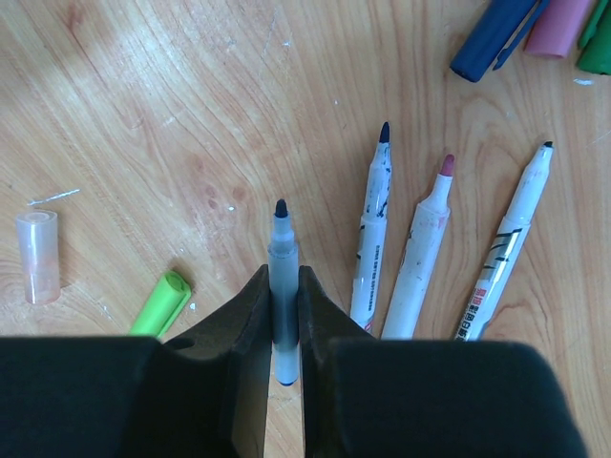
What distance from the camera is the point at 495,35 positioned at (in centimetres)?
11.3

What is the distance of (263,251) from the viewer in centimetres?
15.5

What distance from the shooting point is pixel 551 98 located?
0.130m

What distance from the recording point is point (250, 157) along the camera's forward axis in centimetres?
13.9

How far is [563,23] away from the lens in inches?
4.39

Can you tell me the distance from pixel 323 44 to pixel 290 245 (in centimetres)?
6.9

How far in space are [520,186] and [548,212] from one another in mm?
21

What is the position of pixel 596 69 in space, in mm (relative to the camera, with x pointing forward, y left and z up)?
(118, -94, 51)

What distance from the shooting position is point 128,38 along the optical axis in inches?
4.81

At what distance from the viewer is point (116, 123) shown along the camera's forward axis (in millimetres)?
133

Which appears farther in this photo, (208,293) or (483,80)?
(208,293)

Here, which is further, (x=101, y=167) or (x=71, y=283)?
(x=71, y=283)

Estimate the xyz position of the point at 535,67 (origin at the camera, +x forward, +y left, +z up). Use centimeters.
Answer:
(12.6, -8.0, 5.5)

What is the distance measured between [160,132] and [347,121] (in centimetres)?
6.8

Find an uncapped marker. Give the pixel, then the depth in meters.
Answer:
[282,248], 0.105 meters

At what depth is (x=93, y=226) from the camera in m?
0.150
